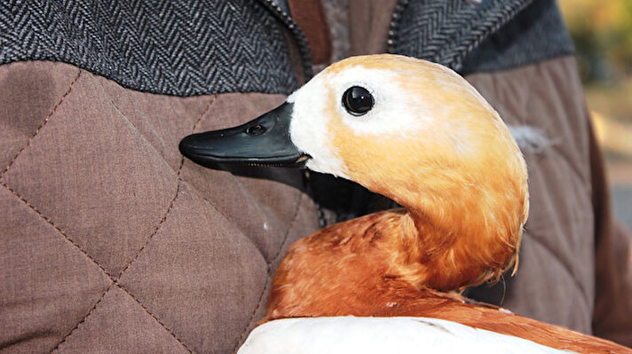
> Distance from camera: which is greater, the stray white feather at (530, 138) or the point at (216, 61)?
the stray white feather at (530, 138)
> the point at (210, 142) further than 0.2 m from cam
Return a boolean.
true
